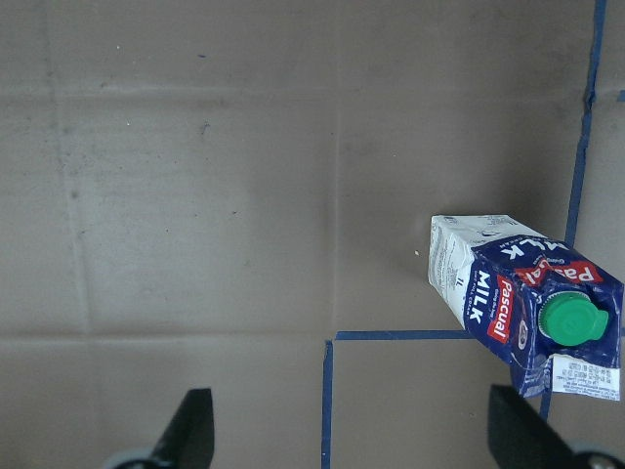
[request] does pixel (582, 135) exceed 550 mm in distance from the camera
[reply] no
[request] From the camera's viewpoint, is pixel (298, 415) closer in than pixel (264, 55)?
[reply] no
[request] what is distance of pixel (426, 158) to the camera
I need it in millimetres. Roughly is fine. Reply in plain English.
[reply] Seen from the camera, pixel (426, 158) lies at a depth of 426 mm.
